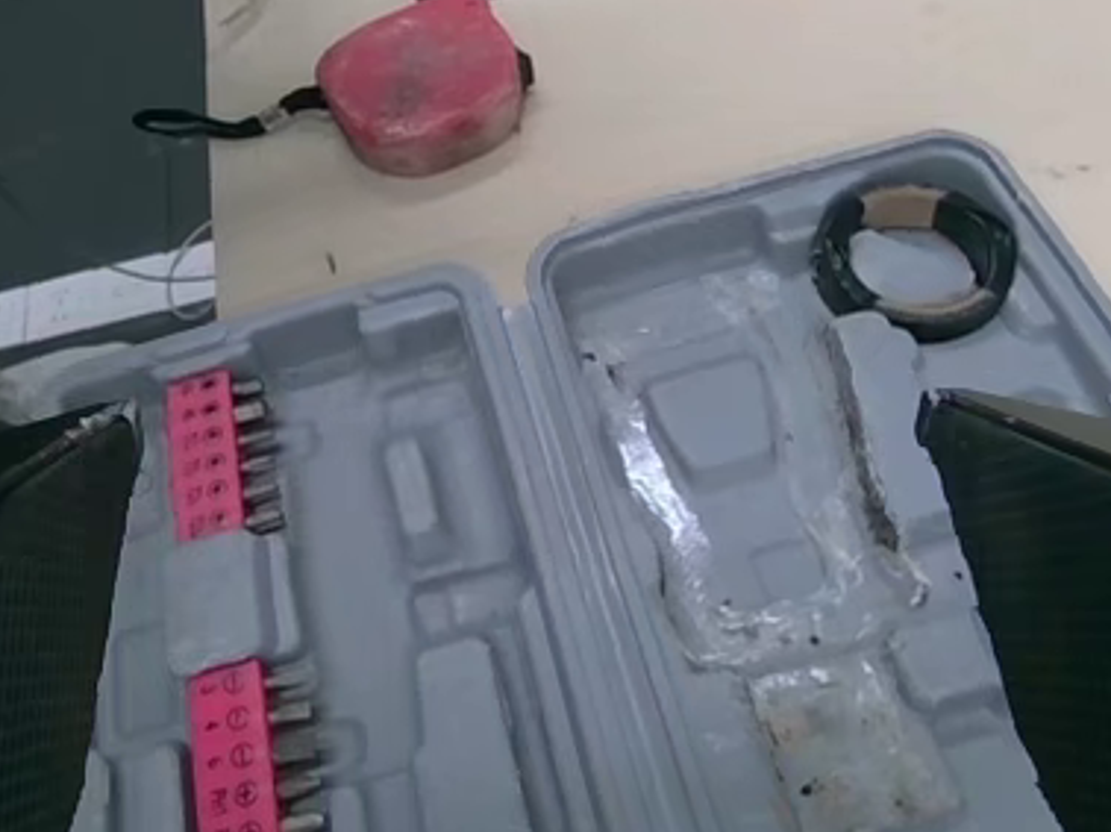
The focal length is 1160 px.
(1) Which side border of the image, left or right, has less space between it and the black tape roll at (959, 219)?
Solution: Right
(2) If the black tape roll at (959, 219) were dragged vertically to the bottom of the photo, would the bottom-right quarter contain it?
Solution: Yes
